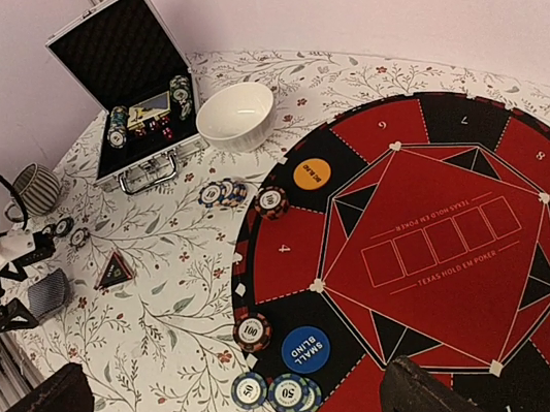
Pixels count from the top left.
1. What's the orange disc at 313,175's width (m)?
0.05 metres
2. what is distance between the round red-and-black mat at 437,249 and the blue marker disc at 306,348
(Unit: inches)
7 inches
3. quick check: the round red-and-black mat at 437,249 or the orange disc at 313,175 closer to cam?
the round red-and-black mat
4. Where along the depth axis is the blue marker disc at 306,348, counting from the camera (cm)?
32 centimetres
